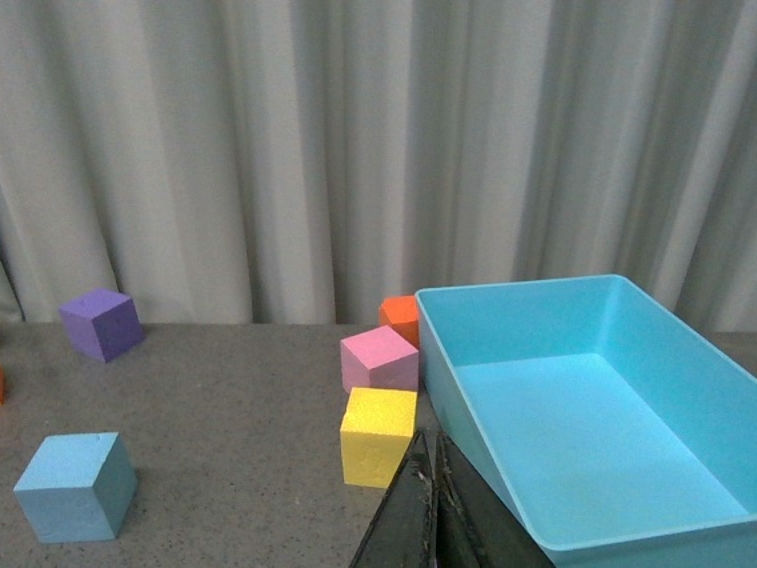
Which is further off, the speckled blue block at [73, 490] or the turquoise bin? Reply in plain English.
The turquoise bin is more distant.
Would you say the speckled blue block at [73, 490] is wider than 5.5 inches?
No.
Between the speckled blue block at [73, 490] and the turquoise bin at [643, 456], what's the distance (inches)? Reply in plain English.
That's roughly 18.7 inches.
